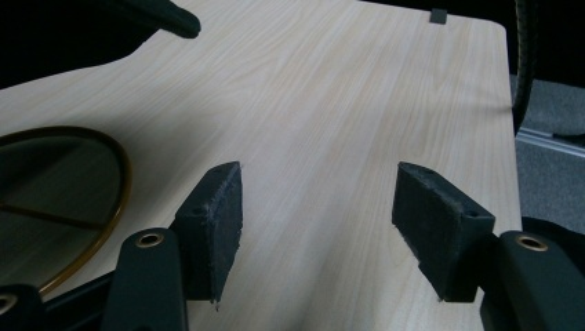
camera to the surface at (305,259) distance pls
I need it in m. 0.176 meters
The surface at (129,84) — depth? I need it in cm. 29.9 centimeters
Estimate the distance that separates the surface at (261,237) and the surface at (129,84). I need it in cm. 22.4 centimeters
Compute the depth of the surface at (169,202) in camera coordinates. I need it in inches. 8.0 inches
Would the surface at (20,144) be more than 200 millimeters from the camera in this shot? Yep
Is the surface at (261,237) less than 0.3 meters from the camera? Yep
